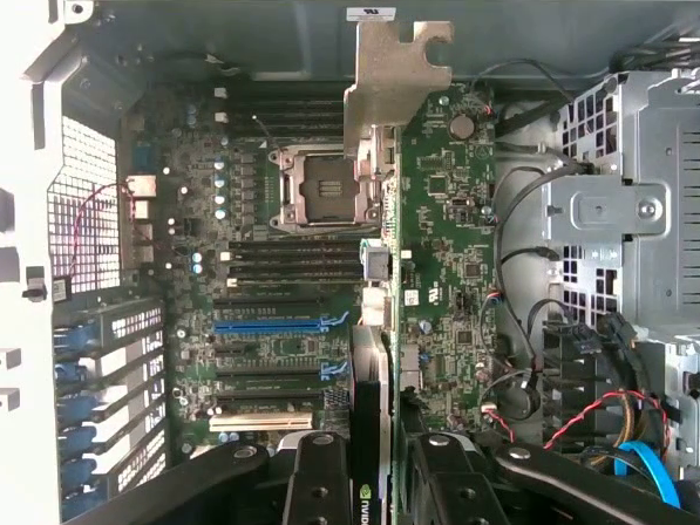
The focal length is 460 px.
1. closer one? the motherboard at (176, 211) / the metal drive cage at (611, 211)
The metal drive cage
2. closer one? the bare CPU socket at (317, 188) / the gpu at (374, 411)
The gpu
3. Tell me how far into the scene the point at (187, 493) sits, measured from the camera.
8.3 centimeters
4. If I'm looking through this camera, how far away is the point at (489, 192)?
39.3 centimeters
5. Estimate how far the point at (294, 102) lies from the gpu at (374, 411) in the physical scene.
32.0 centimeters
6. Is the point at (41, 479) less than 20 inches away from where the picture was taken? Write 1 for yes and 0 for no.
1
